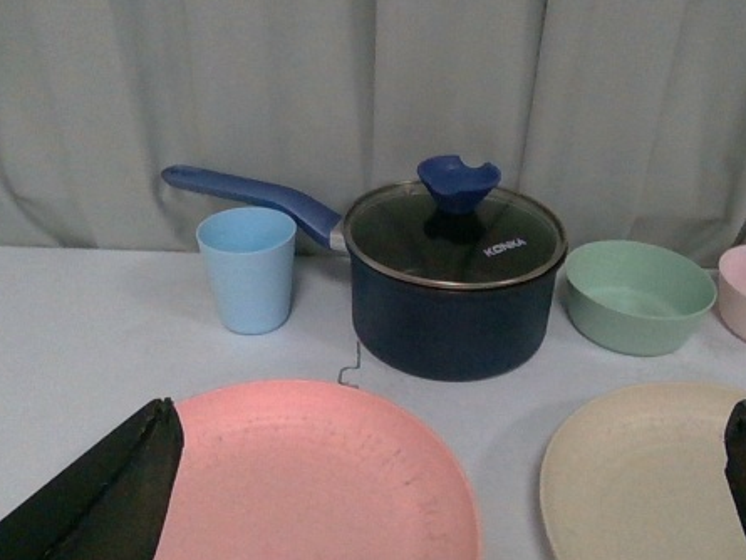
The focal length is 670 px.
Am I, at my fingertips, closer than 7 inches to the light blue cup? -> No
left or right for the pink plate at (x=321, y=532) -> Left
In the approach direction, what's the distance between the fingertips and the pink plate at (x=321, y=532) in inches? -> 6.9 inches
